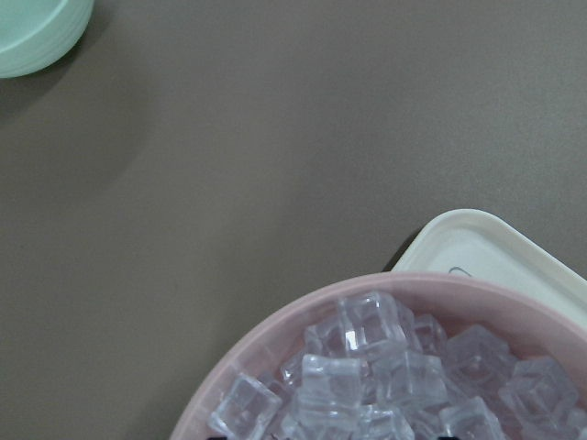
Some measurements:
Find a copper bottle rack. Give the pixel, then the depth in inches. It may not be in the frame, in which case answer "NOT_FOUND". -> NOT_FOUND
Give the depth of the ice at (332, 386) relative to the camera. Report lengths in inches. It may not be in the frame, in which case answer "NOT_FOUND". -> Around 6.9 inches.
